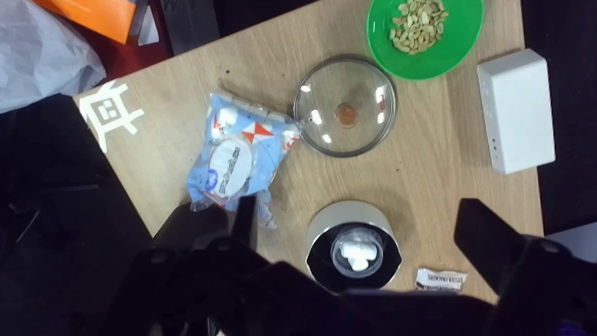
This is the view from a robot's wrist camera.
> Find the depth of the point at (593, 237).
151.5 centimeters.
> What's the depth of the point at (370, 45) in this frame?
52.5 centimeters.
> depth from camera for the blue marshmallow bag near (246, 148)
60.0 centimeters.
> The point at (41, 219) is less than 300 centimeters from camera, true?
Yes.
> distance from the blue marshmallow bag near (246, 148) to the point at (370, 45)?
24.8 centimeters.
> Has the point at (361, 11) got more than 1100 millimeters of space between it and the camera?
No.
